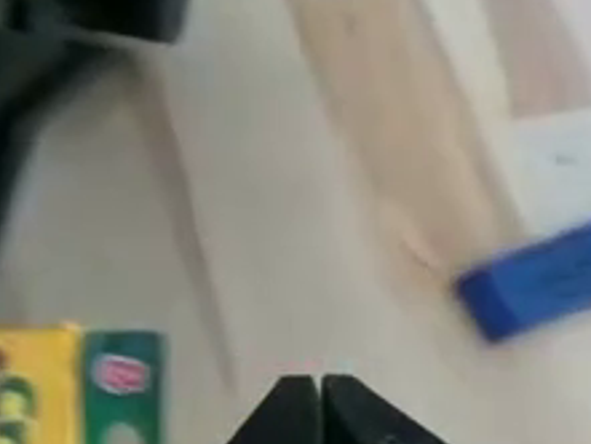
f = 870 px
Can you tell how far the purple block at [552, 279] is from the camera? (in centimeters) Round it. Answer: 23 centimeters
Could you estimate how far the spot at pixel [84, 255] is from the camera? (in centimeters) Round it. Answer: 22 centimeters
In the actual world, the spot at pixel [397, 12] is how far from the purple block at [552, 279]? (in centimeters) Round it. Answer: 10 centimeters
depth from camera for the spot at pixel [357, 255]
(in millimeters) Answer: 231 millimeters
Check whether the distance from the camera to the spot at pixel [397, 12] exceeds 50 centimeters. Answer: no
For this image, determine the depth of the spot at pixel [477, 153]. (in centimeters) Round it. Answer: 25 centimeters
